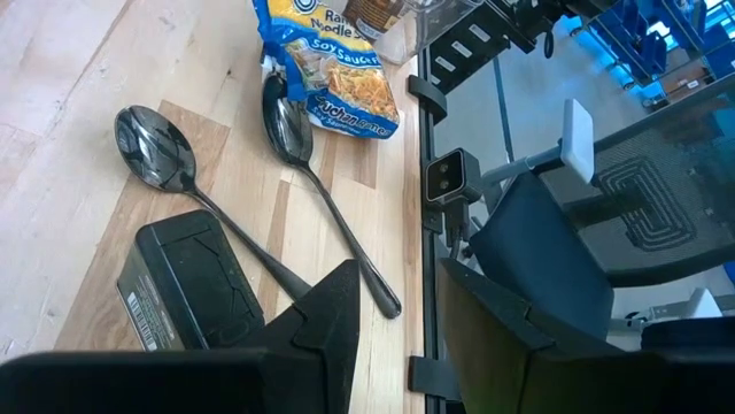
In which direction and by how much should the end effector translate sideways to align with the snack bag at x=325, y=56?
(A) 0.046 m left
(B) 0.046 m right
A
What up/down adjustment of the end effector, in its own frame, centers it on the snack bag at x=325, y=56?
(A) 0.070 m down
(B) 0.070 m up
B
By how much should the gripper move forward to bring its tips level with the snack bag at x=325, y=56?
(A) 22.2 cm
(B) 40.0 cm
A
